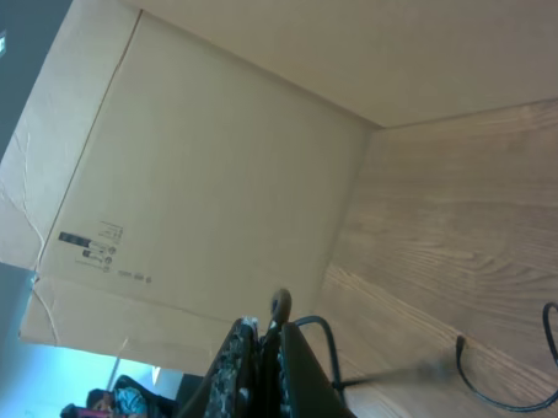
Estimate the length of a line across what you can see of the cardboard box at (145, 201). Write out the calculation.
True size ≈ 80.1 cm
Edge pixels: (12, 142), (321, 280)
Size in the image = √((321 - 12)² + (280 - 142)²) = 338 px
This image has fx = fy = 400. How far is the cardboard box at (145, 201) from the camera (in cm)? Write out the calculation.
Distance = focal length × true size / size in the image = 400 × 80.1 / 338 = 94.8 cm
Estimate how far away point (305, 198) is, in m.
1.055
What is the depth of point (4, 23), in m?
3.166
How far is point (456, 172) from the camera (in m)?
0.736
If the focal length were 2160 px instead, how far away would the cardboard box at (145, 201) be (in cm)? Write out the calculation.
Distance = focal length × true size / size in the image = 2160 × 80.1 / 338 = 511.9 cm
